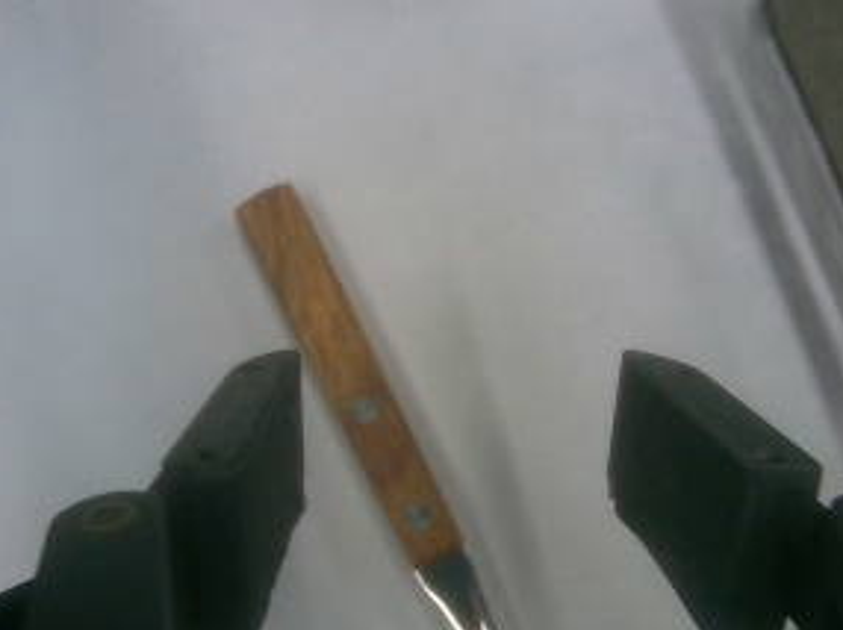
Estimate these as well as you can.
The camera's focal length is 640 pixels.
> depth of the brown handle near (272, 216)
The camera is 6.2 in from the brown handle near (272, 216).
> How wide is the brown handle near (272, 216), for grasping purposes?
0.5 in wide.
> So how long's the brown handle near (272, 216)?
Roughly 3.9 in.
